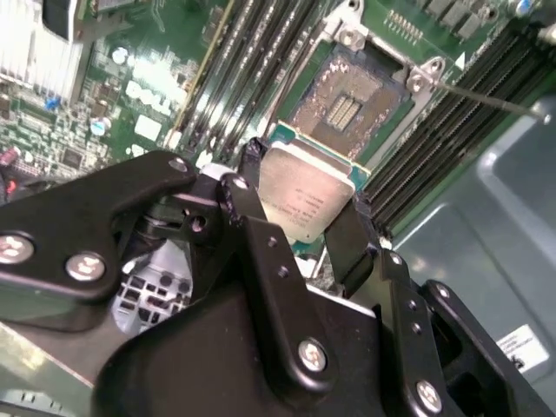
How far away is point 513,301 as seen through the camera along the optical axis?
16.0 centimetres

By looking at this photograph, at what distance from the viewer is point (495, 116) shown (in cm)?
19.8

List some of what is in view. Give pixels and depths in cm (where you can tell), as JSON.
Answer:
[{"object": "cpu", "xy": [307, 193], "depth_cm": 14.8}, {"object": "thin wire lever", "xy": [486, 99]}]

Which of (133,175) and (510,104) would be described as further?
(510,104)

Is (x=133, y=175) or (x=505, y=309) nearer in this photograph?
(x=133, y=175)

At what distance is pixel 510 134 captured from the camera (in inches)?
8.03

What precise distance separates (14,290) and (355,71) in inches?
6.98

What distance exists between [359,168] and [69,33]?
11.7 cm

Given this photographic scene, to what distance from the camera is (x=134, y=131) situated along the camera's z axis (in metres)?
0.21

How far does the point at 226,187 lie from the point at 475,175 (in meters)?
0.17

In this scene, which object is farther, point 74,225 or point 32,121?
point 32,121

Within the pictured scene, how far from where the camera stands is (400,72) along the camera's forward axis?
0.604ft

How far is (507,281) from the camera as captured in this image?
0.547 feet

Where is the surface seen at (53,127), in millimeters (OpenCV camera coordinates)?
(-136, -48, 207)

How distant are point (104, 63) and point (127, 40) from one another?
0.064 feet

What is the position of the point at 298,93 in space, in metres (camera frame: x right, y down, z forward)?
(0.012, -0.063, 0.192)

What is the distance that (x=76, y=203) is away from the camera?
7.3 cm

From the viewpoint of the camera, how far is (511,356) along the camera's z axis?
0.493ft
